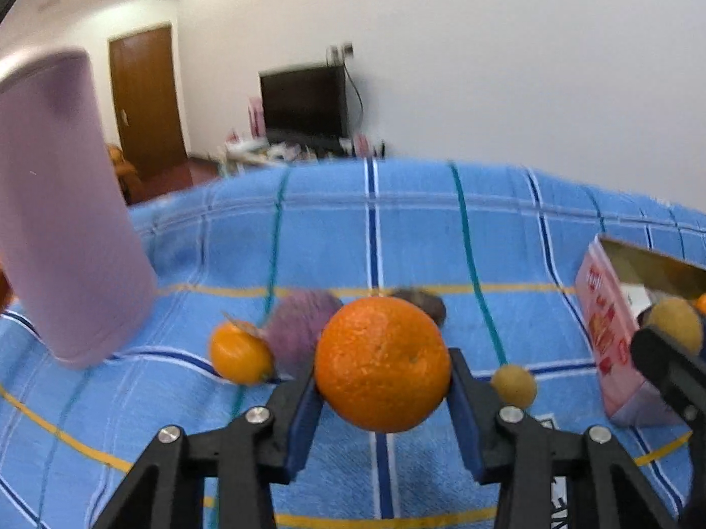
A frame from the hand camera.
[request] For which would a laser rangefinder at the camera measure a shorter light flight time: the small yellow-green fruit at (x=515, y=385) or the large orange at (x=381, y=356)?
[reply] the large orange
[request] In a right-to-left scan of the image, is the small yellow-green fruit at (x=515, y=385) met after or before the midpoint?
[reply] before
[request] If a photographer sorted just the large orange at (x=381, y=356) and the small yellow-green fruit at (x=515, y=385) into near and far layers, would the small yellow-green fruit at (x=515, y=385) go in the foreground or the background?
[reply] the background
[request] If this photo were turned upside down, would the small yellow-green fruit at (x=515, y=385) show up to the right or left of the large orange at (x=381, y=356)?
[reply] left
